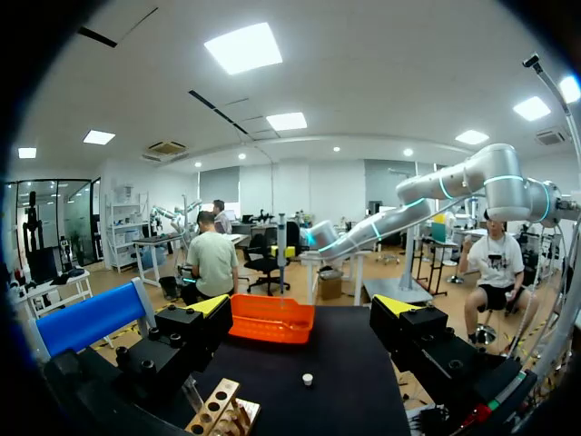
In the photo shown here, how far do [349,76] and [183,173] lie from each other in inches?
223.47

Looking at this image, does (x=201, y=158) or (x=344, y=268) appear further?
(x=201, y=158)

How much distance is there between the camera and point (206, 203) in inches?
229.52

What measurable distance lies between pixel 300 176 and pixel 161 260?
4.15 metres

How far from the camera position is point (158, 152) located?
3242 millimetres

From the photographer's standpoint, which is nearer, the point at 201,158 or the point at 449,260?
the point at 449,260

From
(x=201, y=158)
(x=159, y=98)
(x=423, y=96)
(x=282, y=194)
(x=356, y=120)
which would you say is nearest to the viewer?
(x=159, y=98)

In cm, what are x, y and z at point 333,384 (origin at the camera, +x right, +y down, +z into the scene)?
(8.0, 36.5, 33.2)

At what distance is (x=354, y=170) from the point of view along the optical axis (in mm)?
5166

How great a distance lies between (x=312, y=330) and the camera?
1.874ft

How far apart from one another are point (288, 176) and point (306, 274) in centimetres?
301.3

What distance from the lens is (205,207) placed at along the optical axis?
5.80 metres

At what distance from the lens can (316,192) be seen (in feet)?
17.42

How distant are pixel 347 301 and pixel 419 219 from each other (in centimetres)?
194.8

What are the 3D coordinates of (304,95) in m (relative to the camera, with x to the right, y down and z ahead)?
(0.070, -1.737, 2.122)

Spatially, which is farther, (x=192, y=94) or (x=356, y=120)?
(x=356, y=120)

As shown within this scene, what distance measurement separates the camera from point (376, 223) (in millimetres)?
690

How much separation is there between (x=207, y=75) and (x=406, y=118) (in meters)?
2.99

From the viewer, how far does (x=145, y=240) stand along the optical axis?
2446 millimetres

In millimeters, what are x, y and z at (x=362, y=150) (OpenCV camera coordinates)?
(1543, -1871, 4257)

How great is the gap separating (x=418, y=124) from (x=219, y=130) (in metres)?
3.60

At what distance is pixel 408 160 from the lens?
483.1 cm

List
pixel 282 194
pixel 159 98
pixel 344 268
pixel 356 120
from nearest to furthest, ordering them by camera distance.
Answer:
pixel 159 98 → pixel 356 120 → pixel 344 268 → pixel 282 194
